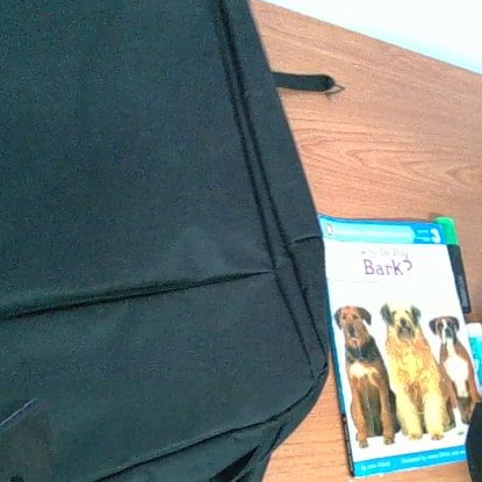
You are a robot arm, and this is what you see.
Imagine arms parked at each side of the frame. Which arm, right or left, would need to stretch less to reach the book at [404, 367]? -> right
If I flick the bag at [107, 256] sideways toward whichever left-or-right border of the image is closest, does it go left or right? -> left
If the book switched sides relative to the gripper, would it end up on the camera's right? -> no
